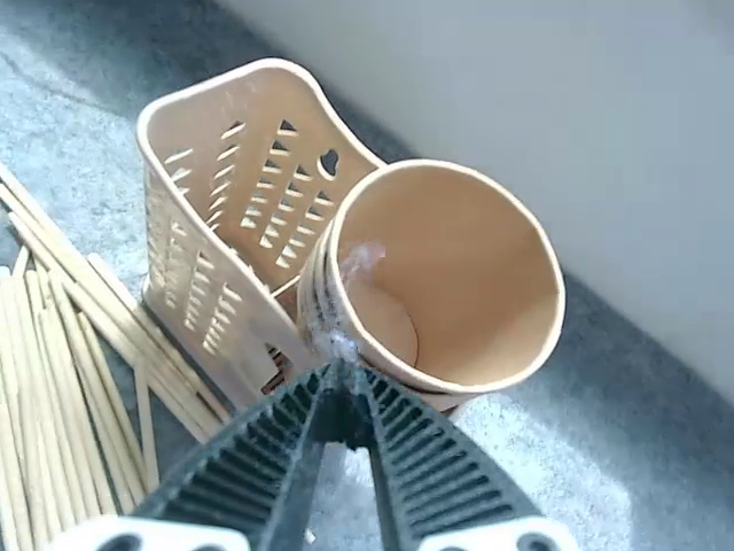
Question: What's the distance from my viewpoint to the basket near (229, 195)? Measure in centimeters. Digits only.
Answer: 26.7

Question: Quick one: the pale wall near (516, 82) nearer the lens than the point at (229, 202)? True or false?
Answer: false

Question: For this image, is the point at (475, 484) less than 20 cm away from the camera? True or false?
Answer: true

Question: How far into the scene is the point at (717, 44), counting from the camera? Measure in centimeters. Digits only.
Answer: 26.8

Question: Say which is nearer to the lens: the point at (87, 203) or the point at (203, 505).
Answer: point at (203, 505)

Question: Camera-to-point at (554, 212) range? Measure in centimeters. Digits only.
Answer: 40.8

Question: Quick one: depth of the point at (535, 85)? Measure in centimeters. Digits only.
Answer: 33.6

